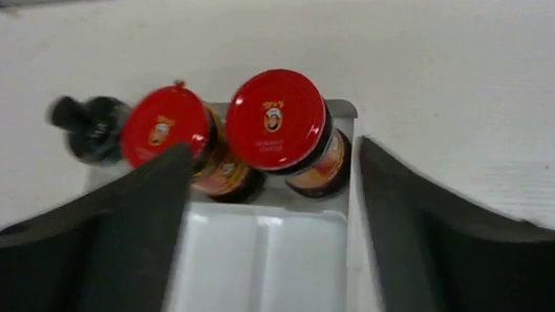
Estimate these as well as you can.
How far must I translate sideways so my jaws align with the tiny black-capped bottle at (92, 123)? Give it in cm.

15 cm to the left, approximately.

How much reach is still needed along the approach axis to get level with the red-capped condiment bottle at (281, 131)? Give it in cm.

I'd say 7 cm.

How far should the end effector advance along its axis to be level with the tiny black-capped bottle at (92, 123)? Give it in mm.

Roughly 113 mm ahead of the tips.

